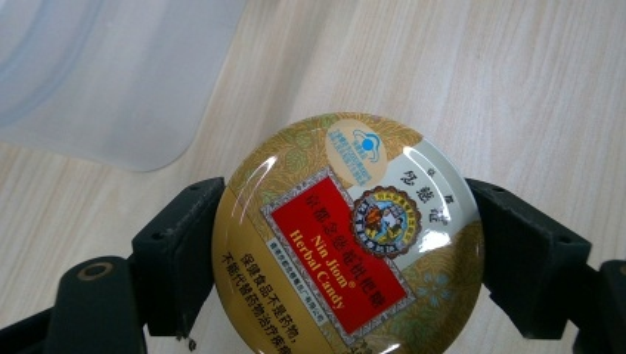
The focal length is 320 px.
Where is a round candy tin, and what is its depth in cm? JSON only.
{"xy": [349, 232], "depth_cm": 7.8}
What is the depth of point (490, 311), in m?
0.158
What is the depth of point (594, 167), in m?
0.167
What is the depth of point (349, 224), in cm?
7.8
